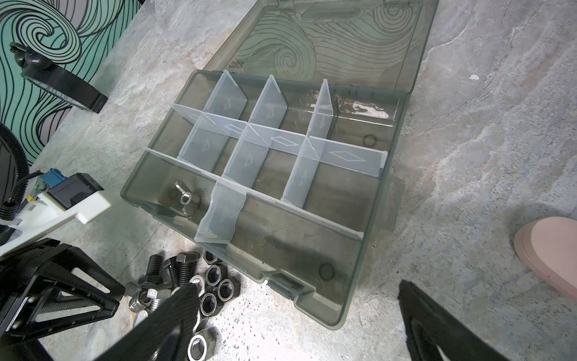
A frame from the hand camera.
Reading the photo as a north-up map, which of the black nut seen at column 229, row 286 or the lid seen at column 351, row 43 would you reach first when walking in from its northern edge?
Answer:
the lid
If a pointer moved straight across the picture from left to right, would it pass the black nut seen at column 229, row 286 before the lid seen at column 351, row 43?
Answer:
yes
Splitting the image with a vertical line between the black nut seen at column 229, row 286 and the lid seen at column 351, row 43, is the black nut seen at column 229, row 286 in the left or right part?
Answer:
left
